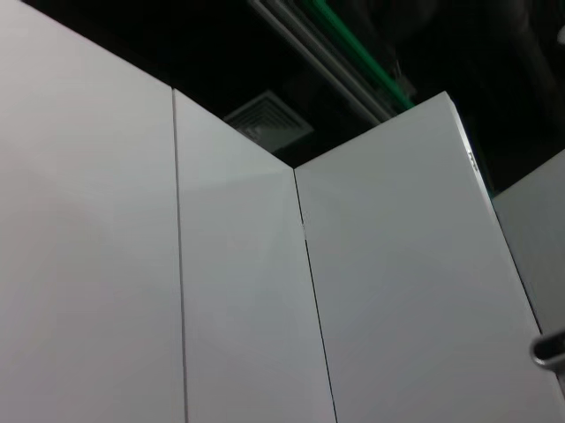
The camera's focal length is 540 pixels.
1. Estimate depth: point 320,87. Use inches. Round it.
106
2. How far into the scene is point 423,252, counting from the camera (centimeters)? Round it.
101
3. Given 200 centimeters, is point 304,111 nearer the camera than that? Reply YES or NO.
NO
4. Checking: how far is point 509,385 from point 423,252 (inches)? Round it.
11
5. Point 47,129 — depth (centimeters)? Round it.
71
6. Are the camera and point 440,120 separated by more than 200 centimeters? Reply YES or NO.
NO
